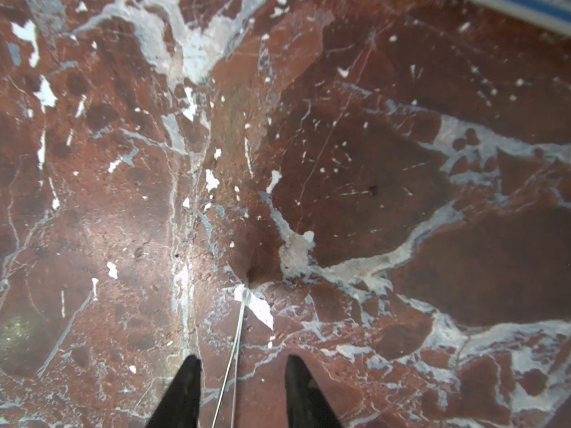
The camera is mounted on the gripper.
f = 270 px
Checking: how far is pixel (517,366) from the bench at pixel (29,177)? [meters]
Estimated: 0.251 m.
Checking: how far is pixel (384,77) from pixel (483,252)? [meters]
Estimated: 0.085 m.
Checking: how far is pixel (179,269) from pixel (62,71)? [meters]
Estimated: 0.099 m.
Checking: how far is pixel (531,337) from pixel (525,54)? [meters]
Estimated: 0.118 m.
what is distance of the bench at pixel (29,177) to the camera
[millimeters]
It's roughly 113 mm from the lens.
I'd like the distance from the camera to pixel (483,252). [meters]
About 0.139 m from the camera.
